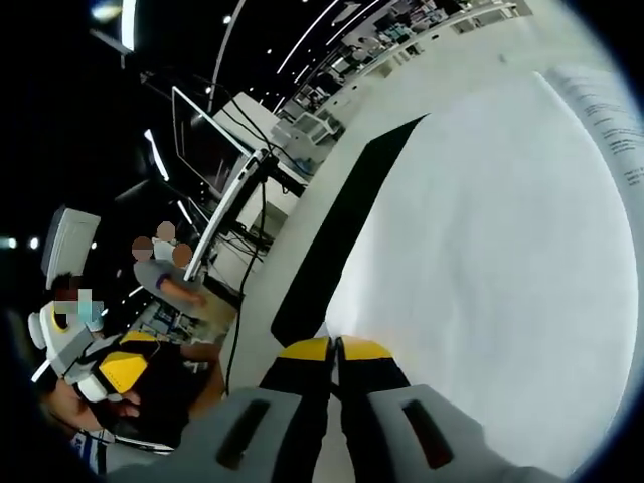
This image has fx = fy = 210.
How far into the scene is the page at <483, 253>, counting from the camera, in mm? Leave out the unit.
89
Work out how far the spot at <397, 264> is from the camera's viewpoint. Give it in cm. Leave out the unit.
13.6
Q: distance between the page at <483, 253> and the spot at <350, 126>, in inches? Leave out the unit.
21.7
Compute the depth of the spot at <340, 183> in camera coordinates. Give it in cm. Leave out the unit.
31.6
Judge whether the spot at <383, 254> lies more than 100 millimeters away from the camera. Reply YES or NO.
YES.
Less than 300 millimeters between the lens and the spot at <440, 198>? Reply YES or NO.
YES.
